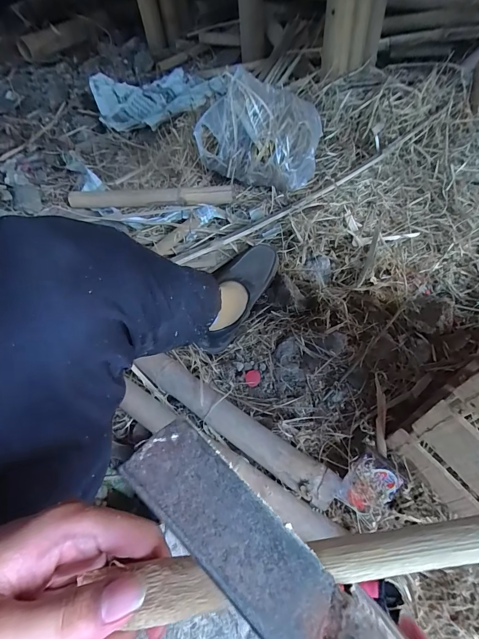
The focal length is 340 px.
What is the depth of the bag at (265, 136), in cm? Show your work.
Edge pixels: (201, 117), (314, 175)
True size ~ 31.3 cm
Size in pixels = sqrt((314 - 201)**2 + (175 - 117)**2) = 127 px
Distance from the camera = focal length * true size / size in pixels = 340 * 31.3 / 127 = 83.8 cm
